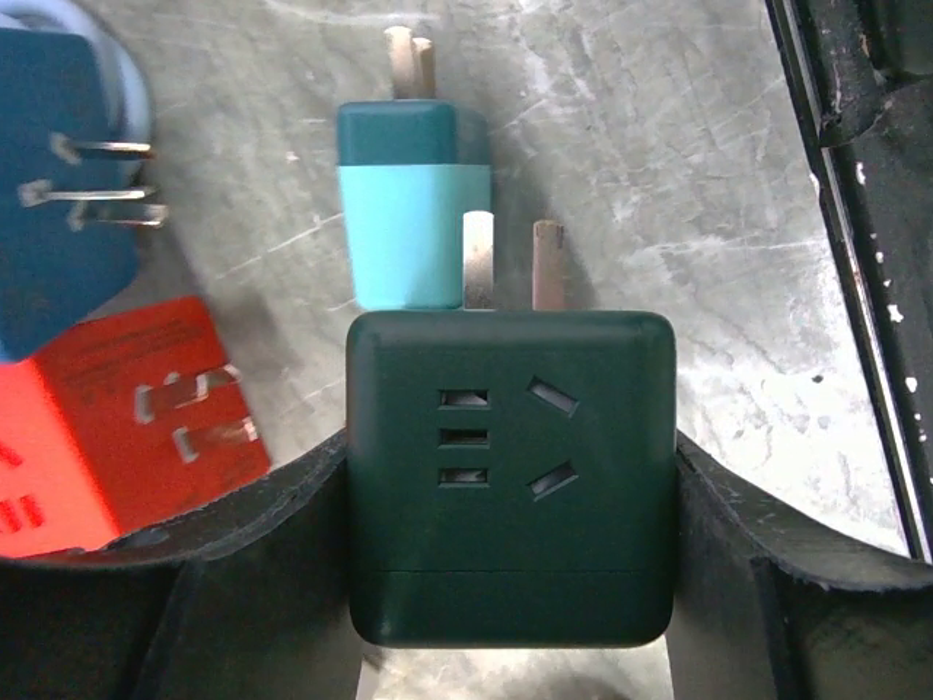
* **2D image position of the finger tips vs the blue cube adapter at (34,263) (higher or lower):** Lower.
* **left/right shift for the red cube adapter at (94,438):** 9.7 centimetres left.
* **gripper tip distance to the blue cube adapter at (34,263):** 10.6 centimetres.
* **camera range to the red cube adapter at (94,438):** 14.1 centimetres.
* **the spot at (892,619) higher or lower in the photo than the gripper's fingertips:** Lower.
